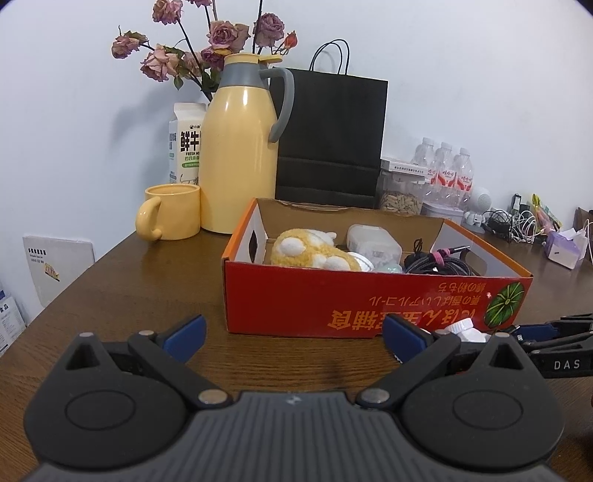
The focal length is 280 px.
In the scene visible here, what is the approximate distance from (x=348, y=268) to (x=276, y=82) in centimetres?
44.8

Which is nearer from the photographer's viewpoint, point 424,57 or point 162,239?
point 162,239

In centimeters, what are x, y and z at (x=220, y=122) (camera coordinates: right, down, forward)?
(-11.6, -19.7, 39.4)

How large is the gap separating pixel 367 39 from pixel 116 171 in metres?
0.770

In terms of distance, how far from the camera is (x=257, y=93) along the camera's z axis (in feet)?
1.300

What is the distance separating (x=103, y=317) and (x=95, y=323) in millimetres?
12

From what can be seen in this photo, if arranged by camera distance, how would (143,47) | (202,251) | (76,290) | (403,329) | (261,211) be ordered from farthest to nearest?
(143,47) > (261,211) > (202,251) > (76,290) > (403,329)

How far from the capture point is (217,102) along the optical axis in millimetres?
394

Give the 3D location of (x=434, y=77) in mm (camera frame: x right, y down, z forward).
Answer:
(383, -465, 581)

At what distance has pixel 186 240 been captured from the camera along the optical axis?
41.9 centimetres

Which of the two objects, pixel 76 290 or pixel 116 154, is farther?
pixel 116 154

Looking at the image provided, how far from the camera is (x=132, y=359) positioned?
7.9 centimetres

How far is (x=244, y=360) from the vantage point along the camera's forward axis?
0.665 feet

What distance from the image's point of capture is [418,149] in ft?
2.146

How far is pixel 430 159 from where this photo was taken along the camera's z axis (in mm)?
649

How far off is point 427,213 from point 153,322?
601mm

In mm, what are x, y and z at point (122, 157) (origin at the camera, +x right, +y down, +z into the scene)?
(-480, -252, 635)

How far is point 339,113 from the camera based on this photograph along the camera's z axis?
52.8 cm

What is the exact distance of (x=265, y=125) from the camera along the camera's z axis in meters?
0.410

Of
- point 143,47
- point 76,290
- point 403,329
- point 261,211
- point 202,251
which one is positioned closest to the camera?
point 403,329

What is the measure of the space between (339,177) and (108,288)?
479mm

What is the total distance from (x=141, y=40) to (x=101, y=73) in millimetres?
279

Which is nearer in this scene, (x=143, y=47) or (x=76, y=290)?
(x=76, y=290)
